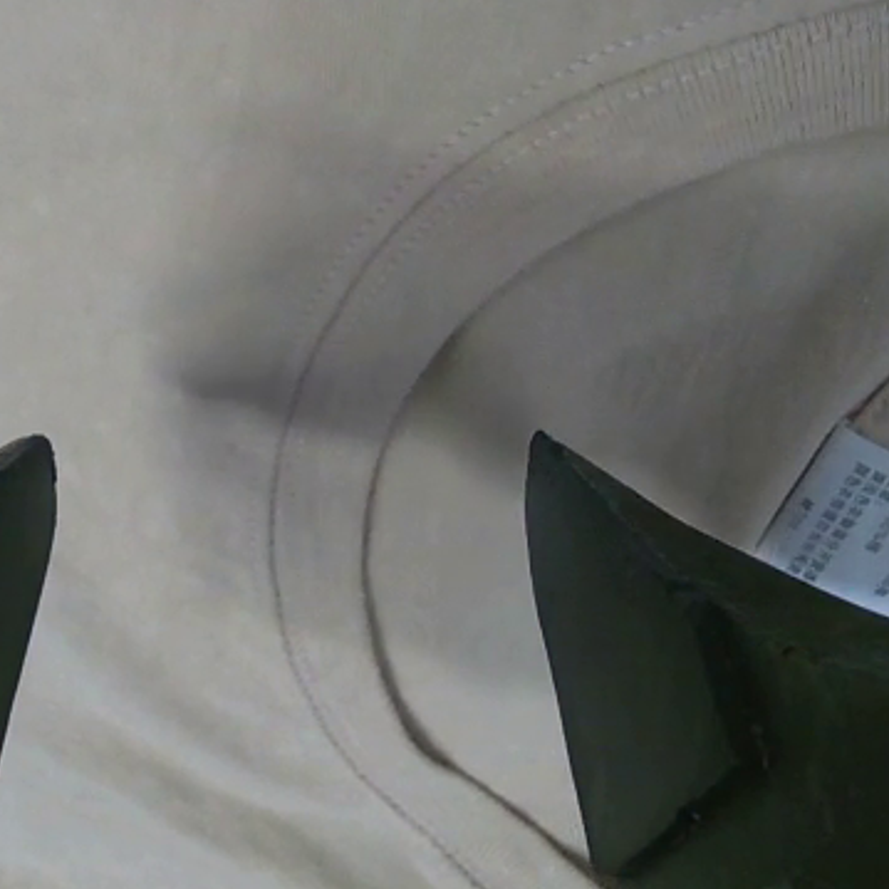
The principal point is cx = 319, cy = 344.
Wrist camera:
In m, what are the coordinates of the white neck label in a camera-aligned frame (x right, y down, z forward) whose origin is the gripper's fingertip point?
[0.094, 0.011, 0.003]

